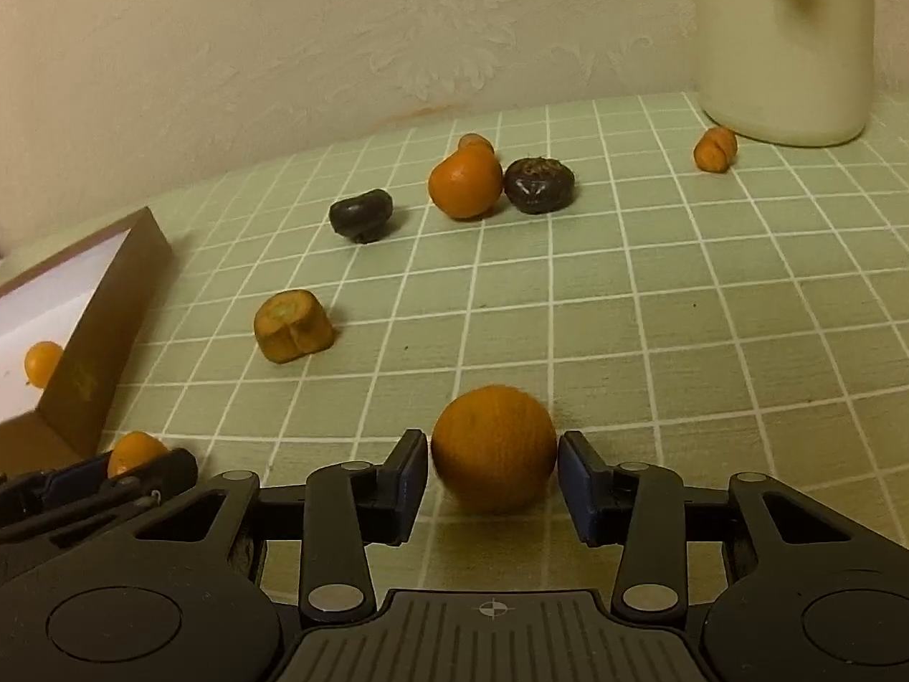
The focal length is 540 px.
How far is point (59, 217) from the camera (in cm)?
53.3
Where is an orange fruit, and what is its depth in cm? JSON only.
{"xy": [492, 441], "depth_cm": 13.0}
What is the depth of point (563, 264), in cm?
25.4
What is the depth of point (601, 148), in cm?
33.5
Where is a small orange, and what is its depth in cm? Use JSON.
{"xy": [137, 447], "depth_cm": 17.9}
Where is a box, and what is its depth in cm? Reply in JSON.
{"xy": [105, 292], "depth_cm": 26.4}
